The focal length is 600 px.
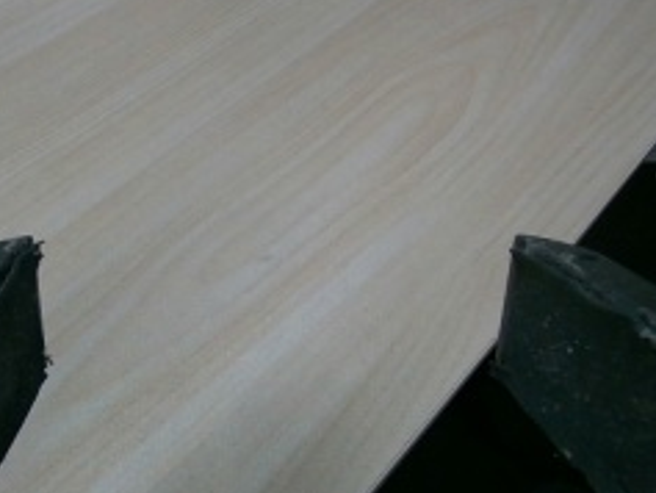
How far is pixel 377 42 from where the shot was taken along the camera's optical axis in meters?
0.232

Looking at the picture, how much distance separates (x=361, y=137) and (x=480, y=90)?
4.9 cm

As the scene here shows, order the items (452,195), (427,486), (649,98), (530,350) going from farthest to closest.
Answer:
(649,98) → (452,195) → (427,486) → (530,350)

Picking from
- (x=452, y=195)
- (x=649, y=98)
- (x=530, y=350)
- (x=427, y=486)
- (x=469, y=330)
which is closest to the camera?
(x=530, y=350)

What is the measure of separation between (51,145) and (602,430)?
17.3 centimetres

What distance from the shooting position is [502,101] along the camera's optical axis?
0.218 meters

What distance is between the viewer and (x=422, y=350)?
160 millimetres

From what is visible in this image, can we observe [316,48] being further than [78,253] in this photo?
Yes

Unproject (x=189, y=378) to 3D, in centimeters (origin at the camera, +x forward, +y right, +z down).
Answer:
(14.8, -3.5, 3.3)

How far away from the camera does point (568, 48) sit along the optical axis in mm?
237

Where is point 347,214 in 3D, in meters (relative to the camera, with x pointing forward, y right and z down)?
(0.182, 0.005, -0.010)

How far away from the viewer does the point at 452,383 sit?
156 mm

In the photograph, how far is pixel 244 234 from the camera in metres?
0.175

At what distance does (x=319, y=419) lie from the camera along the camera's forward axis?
14.6 centimetres

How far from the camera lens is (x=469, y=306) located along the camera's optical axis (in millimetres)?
169

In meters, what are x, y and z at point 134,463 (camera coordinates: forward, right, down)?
(0.135, -0.045, 0.050)

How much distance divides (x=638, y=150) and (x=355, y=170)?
0.298 feet

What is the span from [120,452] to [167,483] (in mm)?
13

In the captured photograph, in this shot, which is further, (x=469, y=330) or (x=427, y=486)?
(x=469, y=330)

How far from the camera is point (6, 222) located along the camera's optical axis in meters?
0.168

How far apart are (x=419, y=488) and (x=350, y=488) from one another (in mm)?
16

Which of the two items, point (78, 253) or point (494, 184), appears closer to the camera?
point (78, 253)

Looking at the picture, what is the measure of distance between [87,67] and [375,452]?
166 mm
